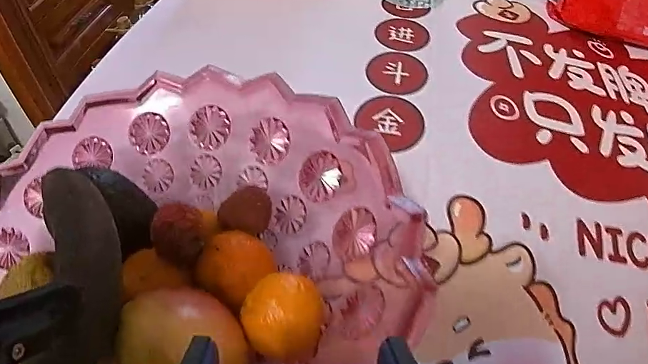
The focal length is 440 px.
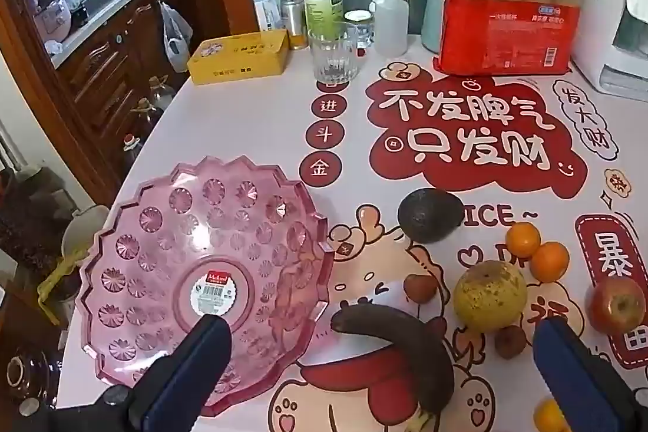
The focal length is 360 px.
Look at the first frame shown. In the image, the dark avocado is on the left.
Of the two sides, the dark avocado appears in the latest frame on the right.
